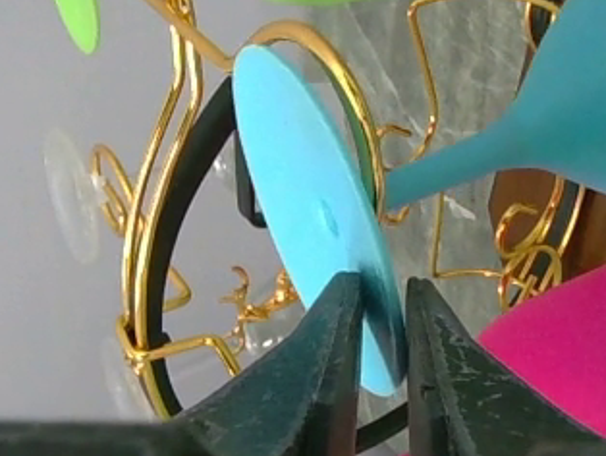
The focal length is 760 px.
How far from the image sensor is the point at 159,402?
312 mm

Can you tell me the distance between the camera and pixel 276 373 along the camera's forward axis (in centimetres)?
9.6

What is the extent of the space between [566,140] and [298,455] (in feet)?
0.37

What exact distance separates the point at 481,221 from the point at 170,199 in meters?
0.32

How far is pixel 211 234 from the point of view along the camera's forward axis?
70.5cm

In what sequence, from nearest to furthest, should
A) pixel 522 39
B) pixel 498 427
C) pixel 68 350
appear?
pixel 498 427, pixel 522 39, pixel 68 350

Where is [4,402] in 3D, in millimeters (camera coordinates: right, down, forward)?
(-241, 142, 652)

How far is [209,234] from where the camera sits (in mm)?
704

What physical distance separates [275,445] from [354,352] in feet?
0.17

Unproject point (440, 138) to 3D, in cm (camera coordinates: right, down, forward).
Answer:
(10.3, -6.7, 55.2)

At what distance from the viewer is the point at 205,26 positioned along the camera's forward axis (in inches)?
24.07

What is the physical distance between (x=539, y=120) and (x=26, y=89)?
1.553 ft

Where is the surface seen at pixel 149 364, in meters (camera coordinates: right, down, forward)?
(-0.058, 0.052, 0.301)

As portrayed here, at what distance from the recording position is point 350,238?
15.2cm

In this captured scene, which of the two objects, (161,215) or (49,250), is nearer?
(161,215)

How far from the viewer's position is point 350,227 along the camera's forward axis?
0.492ft

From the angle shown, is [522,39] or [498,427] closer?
[498,427]

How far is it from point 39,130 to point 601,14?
487mm

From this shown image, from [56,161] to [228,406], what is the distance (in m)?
0.33

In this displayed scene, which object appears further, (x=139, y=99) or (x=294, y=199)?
(x=139, y=99)

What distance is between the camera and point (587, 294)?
0.907ft

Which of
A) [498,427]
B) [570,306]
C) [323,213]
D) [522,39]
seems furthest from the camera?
[522,39]

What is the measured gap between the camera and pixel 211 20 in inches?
24.12
